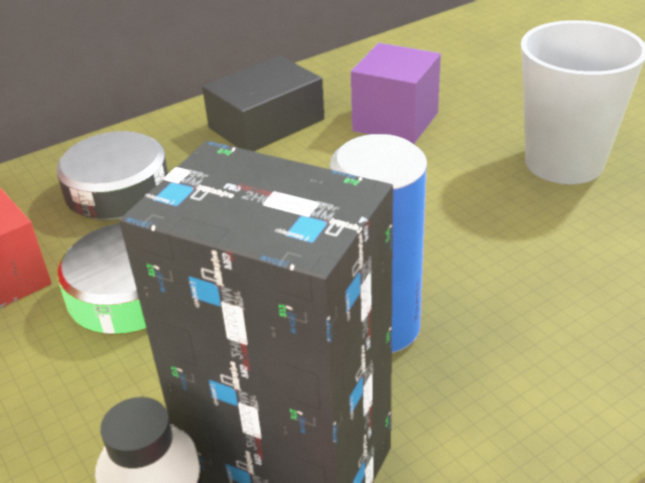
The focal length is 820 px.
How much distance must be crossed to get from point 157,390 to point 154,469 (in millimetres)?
143

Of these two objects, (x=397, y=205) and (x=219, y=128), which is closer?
(x=397, y=205)

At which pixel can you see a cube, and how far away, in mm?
(395, 92), 687 mm

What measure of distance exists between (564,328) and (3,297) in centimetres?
37.8

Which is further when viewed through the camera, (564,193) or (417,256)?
(564,193)

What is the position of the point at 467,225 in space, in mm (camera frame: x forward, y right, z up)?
(617, 109, 12)

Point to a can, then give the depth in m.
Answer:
[110, 173], 0.632 m

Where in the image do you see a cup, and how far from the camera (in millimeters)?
[575,101], 596 millimeters

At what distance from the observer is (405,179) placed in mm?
437

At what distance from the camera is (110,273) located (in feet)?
1.766

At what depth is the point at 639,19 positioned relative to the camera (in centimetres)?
88.5

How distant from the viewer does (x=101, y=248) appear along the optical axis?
1.836 feet

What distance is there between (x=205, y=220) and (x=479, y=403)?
230 millimetres

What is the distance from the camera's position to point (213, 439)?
0.409 m

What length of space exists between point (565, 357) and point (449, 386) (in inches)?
3.03

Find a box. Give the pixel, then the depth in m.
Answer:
[264, 103], 0.693 m

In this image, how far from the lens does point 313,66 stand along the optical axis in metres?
0.834

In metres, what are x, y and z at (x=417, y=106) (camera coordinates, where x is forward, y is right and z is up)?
(0.692, 0.080, 0.114)

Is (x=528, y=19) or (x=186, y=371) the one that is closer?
(x=186, y=371)

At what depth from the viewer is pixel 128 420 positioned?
365 millimetres

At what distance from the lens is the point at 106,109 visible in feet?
3.194
